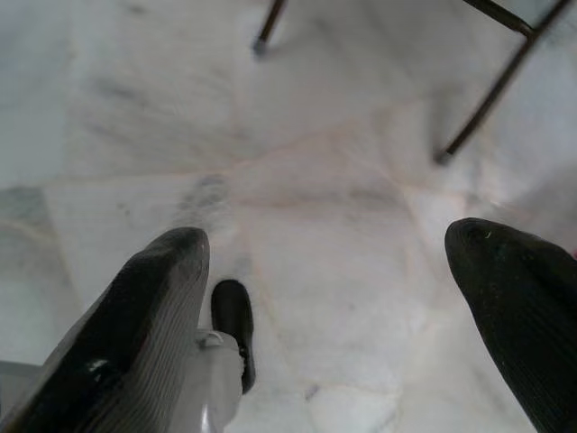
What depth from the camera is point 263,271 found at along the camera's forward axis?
0.690 meters

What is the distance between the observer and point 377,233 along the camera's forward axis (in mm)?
706

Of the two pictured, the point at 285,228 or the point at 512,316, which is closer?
the point at 512,316

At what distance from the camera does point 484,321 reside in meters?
0.082

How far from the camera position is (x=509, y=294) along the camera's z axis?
0.073 metres

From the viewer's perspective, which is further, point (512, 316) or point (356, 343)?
point (356, 343)

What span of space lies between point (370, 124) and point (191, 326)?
69.3cm

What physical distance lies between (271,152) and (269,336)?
0.347 metres

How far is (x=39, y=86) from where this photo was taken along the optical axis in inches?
31.73

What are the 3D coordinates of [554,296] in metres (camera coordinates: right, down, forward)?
(0.047, 0.015, 0.063)

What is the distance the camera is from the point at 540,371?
6.5 centimetres

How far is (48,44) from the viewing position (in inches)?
32.85

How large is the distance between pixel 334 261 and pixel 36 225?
0.570 m

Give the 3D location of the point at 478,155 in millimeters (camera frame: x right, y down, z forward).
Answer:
(384, -111, 731)

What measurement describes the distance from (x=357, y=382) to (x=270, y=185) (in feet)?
1.348

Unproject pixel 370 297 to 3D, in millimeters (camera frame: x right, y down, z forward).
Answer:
(159, 166, 700)

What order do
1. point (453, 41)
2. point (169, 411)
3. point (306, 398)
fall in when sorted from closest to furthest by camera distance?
point (169, 411) < point (306, 398) < point (453, 41)

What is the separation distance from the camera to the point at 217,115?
2.315 feet

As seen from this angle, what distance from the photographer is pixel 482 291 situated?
0.083 meters

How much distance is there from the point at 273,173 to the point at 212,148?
0.415 ft

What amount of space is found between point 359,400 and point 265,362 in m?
0.195

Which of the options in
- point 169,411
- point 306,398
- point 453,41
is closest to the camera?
point 169,411

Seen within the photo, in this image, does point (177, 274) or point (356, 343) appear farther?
point (356, 343)
